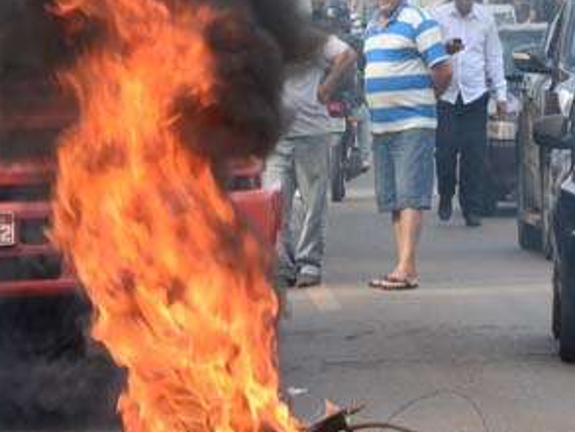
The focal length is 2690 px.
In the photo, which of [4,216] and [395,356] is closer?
[4,216]

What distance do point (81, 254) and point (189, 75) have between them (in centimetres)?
56

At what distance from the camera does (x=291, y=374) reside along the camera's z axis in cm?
1304

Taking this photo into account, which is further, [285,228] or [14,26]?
[285,228]

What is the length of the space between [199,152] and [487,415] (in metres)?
4.62

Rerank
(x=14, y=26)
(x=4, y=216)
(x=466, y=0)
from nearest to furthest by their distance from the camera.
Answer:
(x=14, y=26)
(x=4, y=216)
(x=466, y=0)

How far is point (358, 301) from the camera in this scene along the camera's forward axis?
55.3 feet

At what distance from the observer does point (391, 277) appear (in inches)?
689

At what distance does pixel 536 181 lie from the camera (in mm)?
19791

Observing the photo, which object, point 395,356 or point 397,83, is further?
point 397,83

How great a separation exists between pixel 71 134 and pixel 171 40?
40 centimetres

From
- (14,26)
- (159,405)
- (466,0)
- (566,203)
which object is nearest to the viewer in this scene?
(159,405)

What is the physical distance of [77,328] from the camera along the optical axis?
11.6 metres

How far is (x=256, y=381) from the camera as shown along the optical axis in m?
6.44

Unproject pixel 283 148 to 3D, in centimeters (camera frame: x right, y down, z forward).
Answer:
(-2, -43, 1704)

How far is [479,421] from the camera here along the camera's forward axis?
11.3 metres

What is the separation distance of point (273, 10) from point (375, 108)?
9649mm

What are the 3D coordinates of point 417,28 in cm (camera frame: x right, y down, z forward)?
(86, -125, 1797)

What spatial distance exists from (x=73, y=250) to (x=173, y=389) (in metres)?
0.91

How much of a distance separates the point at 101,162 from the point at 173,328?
2.02 ft

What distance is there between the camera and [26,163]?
9427 mm

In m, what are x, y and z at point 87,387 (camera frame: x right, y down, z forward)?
(-0.92, 0.79, 12.46)

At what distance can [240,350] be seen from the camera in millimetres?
6581
